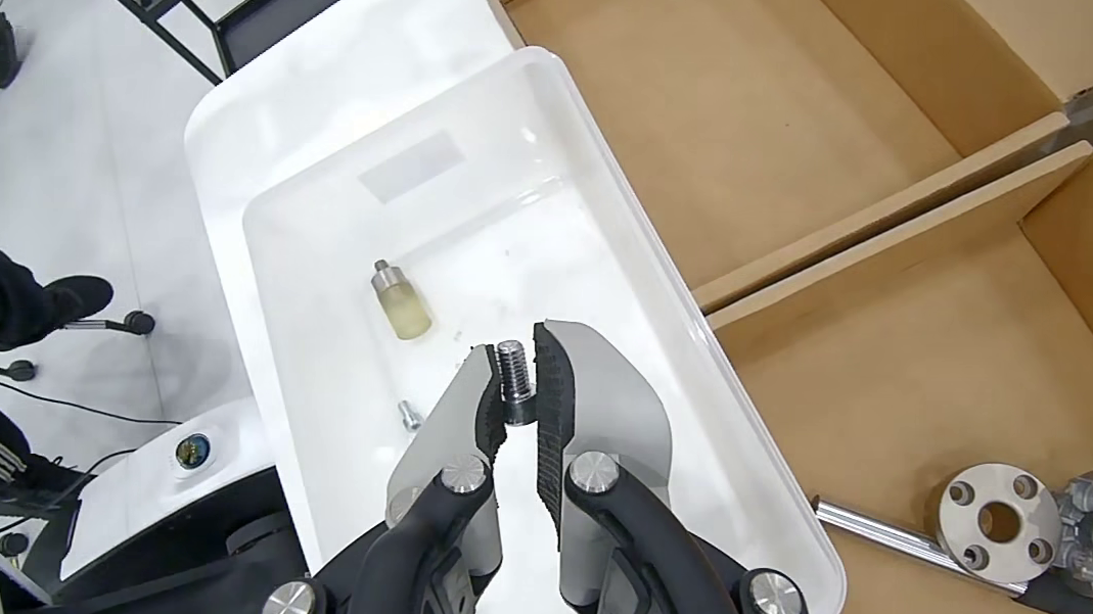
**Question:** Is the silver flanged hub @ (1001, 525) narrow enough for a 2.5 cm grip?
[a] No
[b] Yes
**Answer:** [a]

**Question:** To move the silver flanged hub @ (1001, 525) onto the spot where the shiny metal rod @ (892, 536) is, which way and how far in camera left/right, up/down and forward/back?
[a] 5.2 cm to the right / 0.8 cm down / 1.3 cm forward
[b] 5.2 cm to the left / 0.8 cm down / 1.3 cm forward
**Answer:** [b]

